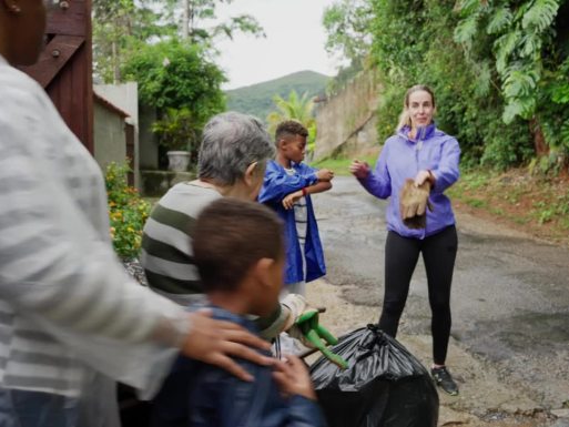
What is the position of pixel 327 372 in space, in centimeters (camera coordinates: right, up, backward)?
(16, -59, -236)

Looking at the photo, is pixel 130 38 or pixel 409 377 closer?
pixel 409 377

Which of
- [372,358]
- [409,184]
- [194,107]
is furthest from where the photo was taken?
[194,107]

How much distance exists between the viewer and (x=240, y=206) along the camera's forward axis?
4.64ft

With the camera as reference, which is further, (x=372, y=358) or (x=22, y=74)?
(x=372, y=358)

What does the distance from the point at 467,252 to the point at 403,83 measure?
10.0 m

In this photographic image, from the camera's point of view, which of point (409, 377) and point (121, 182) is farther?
point (121, 182)

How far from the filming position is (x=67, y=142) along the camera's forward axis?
46.3 inches

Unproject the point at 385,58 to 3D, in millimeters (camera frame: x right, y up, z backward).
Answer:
(2668, 4105, -16772)

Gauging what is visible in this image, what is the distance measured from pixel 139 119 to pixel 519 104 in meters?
9.09

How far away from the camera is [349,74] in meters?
33.0

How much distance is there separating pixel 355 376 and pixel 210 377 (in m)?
1.15

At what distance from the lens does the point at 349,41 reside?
1198 inches

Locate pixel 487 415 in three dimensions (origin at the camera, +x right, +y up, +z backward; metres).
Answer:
(1.15, -1.14, -3.58)

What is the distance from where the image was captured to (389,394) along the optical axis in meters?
2.28

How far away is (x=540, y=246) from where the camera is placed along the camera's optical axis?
843cm

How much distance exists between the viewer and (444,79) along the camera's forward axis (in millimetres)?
14162

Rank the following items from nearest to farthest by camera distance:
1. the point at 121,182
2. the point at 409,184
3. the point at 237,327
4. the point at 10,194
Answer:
the point at 10,194 < the point at 237,327 < the point at 409,184 < the point at 121,182

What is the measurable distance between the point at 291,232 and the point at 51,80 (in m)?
1.64

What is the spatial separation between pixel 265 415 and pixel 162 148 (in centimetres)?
1488

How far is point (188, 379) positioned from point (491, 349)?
3738 millimetres

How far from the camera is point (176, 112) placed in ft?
50.1

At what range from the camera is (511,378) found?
13.4 feet
